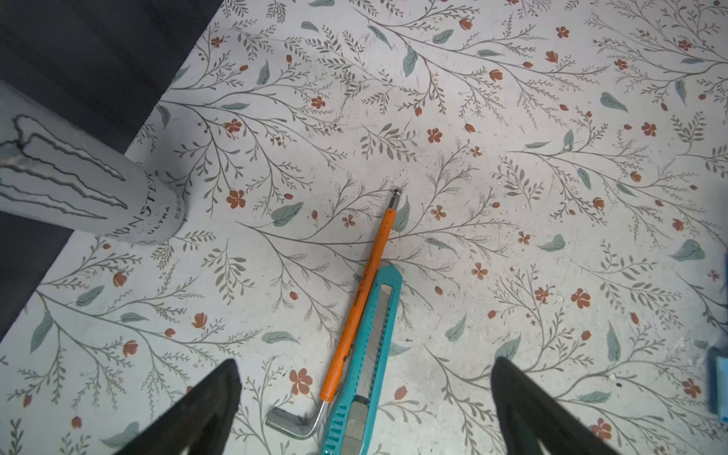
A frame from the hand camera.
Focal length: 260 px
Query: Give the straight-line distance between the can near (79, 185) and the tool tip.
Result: Around 188 millimeters.
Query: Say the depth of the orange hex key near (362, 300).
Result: Around 216 millimeters.
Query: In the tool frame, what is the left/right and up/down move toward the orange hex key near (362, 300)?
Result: 1 millimeter right, then 60 millimeters down.
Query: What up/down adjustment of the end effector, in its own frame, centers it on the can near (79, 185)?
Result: Move the gripper 42 millimeters up.
